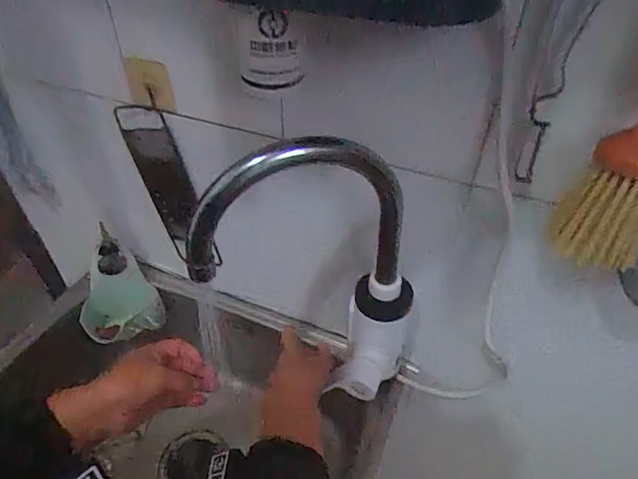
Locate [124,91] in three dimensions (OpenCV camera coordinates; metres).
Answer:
(-0.252, -0.191, 0.572)

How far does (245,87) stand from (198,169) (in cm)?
21.2

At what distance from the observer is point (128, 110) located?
1.860 ft

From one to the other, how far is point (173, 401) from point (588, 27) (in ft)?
1.598

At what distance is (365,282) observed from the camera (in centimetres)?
48.0

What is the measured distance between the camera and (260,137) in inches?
19.70

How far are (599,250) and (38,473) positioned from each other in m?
0.495

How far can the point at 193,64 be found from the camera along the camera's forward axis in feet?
1.492

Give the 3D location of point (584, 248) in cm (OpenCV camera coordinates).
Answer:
(20.9, 0.7, 34.7)

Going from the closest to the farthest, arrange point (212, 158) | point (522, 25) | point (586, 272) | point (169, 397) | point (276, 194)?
point (522, 25)
point (586, 272)
point (169, 397)
point (276, 194)
point (212, 158)

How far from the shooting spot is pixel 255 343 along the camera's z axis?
0.718 meters

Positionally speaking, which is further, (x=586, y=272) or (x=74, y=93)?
(x=74, y=93)

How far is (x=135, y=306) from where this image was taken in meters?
0.738

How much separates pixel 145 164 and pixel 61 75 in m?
0.170

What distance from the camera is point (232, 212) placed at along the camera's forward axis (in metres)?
0.591

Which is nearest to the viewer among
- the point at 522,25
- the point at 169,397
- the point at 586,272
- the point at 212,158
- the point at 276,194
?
the point at 522,25

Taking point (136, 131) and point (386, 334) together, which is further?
point (136, 131)

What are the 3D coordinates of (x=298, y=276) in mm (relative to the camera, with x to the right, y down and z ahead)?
(-30, 53, 632)

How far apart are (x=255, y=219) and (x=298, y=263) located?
0.089 metres

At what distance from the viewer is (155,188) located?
0.624m

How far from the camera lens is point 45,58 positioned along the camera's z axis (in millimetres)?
607

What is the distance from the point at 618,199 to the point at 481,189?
117 mm
